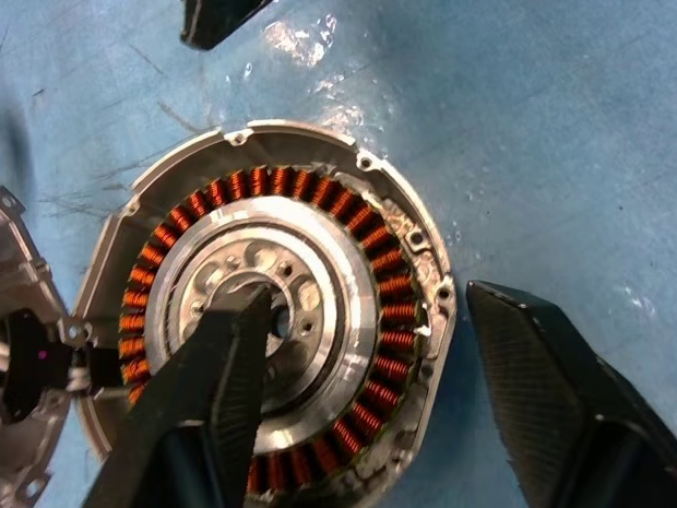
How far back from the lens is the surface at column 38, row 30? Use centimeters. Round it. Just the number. 17
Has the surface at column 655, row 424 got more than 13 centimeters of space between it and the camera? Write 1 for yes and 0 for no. 0
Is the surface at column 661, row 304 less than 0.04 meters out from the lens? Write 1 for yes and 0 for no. 0
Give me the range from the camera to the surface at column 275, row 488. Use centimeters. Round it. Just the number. 9
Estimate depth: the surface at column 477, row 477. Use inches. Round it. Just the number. 4
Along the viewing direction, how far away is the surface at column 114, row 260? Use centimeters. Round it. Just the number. 11
